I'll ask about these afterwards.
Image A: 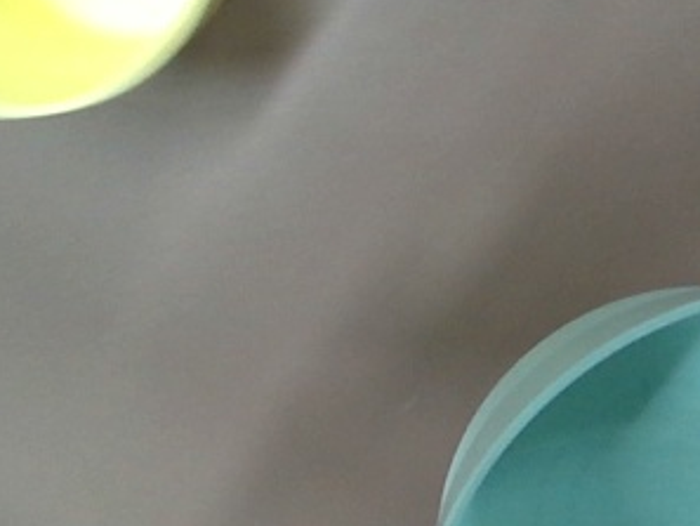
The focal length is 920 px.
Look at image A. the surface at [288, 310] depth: 0.264 m
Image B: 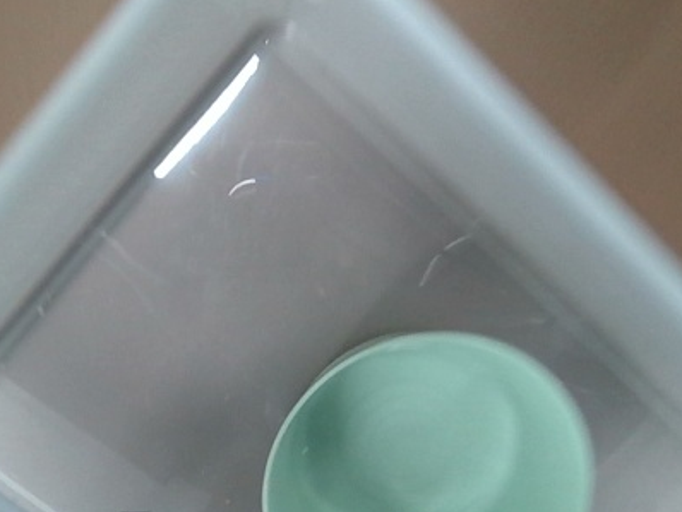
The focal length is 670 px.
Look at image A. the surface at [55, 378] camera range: 0.273 m
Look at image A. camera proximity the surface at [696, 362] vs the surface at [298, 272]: The surface at [696, 362]
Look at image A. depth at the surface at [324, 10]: 0.241 m
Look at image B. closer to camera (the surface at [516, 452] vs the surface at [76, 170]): The surface at [76, 170]
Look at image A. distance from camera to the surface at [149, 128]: 0.252 m
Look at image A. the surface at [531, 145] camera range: 0.247 m
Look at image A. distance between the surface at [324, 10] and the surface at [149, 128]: 0.056 m
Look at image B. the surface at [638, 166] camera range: 0.266 m
